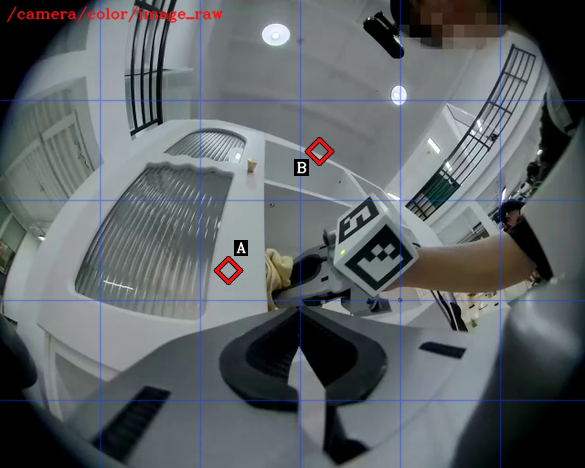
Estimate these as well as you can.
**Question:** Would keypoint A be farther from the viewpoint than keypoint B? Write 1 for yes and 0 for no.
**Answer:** 0

